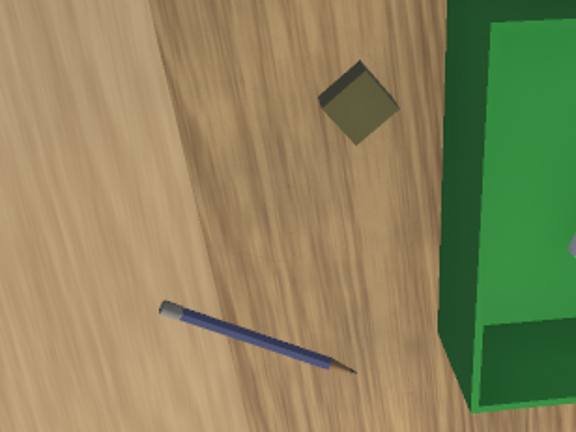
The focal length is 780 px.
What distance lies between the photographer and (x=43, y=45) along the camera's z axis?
37.5cm

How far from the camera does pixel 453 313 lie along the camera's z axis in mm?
411

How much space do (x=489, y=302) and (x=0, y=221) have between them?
270mm

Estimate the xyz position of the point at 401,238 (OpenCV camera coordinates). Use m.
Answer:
(0.063, 0.013, 0.429)

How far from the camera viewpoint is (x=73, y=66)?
0.38 m

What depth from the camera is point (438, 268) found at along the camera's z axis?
438 mm

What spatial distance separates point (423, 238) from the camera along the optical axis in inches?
16.91

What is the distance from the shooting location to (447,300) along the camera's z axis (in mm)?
422

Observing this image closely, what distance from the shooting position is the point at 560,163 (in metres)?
0.41

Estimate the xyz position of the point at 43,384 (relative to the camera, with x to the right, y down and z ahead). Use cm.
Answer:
(-13.8, 9.5, 45.7)

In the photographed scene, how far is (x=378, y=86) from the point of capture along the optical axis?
37.0cm
